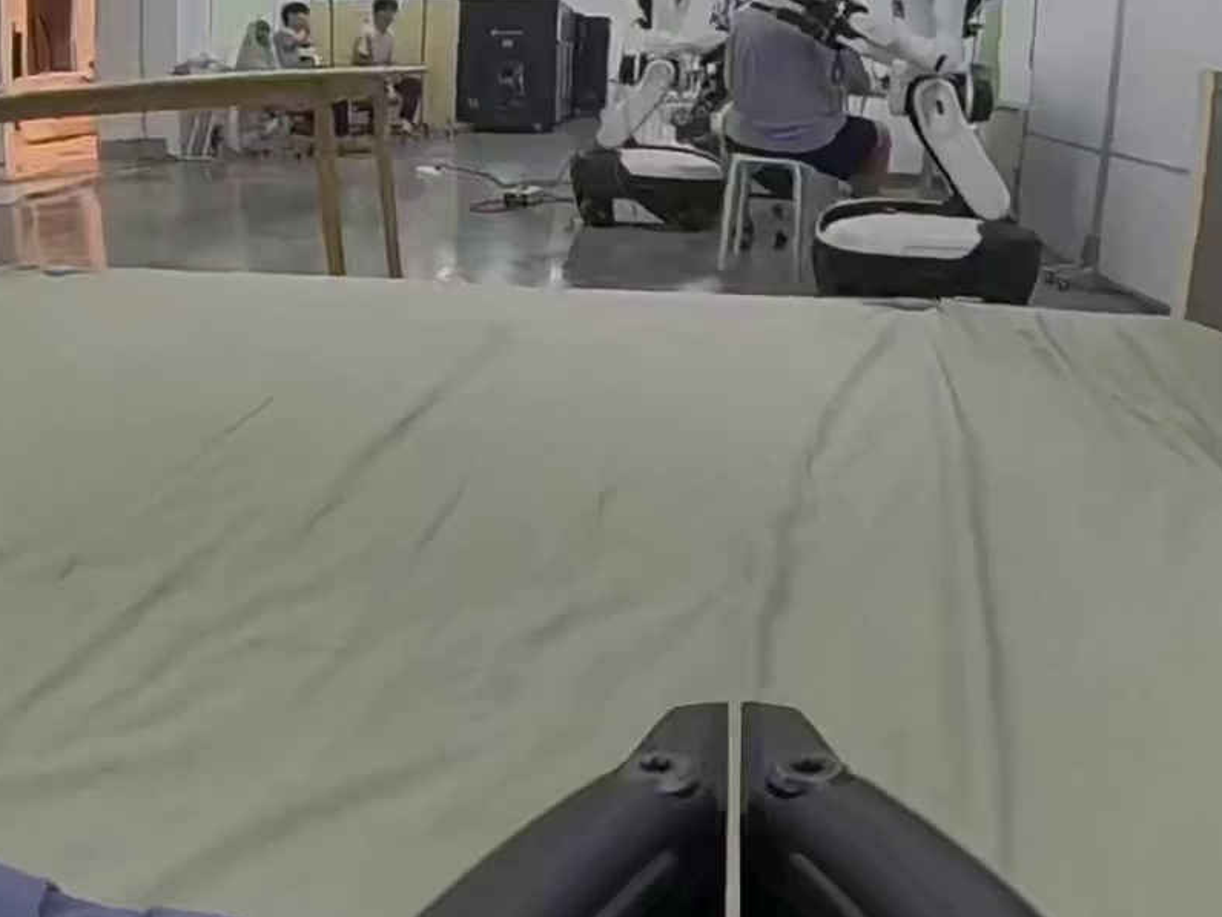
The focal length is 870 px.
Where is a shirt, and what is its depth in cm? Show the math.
Position in the image: (786, 86)
Opposite edges: (728, 64), (841, 122)
Span in pixels = √((841 - 728)² + (122 - 64)²) = 127 px
Actual span ≈ 45.8 cm
Depth = focal length · actual span / span in pixels = 870 · 45.8 / 127 = 313.7 cm
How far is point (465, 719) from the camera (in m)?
0.36
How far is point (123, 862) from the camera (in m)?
0.24
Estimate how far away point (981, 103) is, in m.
2.62
